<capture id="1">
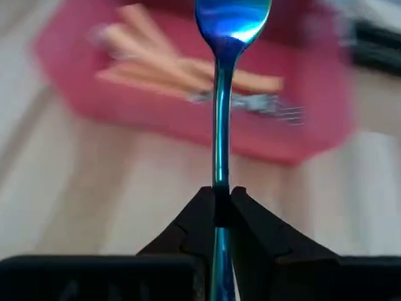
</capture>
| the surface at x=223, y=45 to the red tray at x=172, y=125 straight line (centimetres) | 15.1 |
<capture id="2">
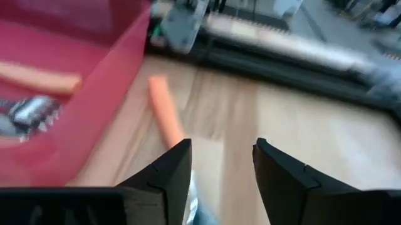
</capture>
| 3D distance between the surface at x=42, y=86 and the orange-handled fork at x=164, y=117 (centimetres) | 11.6 |
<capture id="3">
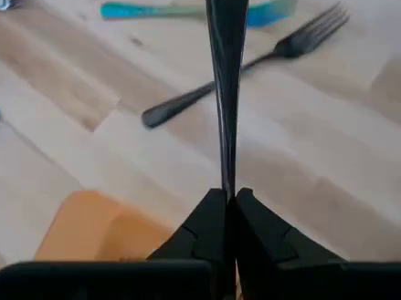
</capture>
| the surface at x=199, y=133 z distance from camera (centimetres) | 29.0 |
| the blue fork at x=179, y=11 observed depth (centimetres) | 33.6 |
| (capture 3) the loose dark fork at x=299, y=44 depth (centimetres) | 30.3 |
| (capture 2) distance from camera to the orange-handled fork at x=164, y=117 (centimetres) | 19.2 |
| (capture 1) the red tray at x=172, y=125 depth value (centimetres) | 24.6 |
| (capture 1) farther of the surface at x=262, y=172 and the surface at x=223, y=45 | surface at x=262, y=172 |
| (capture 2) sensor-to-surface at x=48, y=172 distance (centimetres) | 11.7 |
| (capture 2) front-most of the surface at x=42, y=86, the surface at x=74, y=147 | surface at x=74, y=147 |
